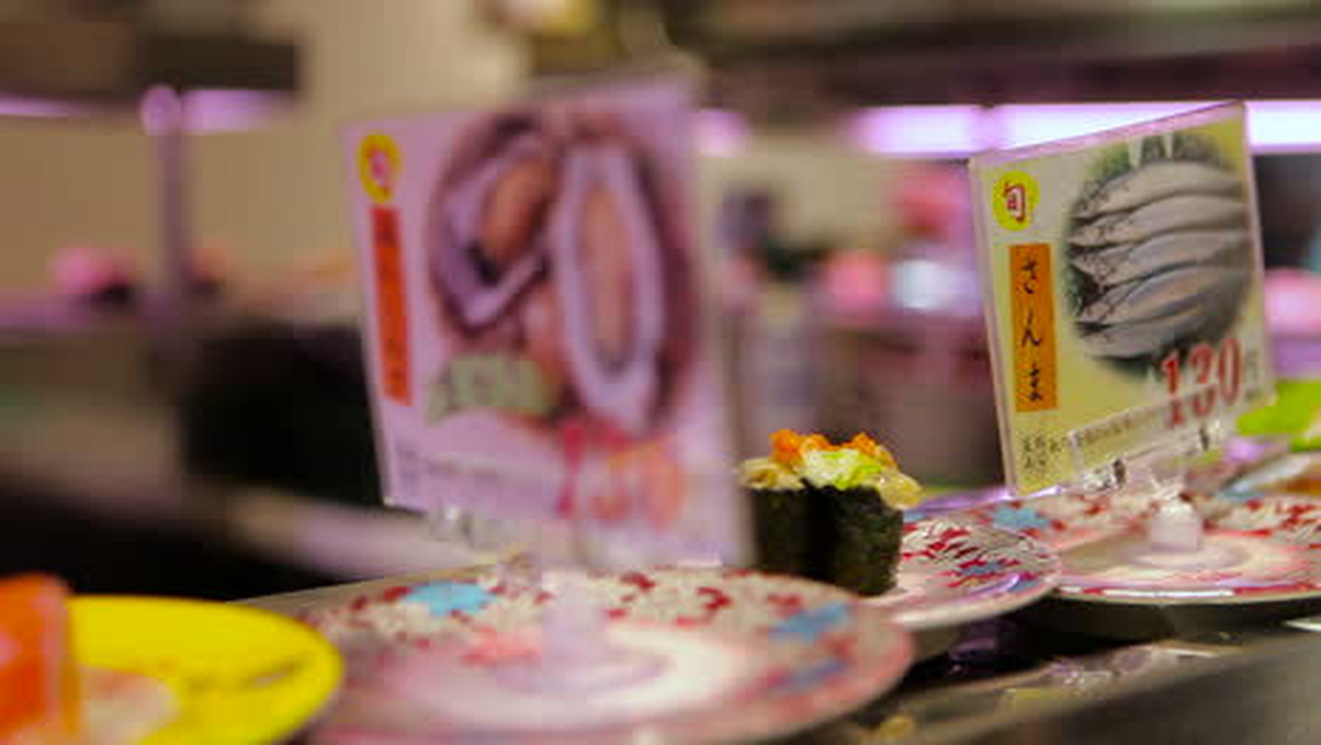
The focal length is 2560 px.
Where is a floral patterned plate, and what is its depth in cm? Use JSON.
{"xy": [966, 574], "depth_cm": 88.2}
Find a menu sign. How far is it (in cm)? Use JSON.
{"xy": [546, 317], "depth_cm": 74.7}
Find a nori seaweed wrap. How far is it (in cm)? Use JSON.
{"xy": [828, 512], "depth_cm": 86.9}
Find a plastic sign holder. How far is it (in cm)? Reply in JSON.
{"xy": [1124, 314], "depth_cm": 91.0}
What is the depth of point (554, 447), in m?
0.748
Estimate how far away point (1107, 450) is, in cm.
90.4
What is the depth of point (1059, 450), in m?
0.883
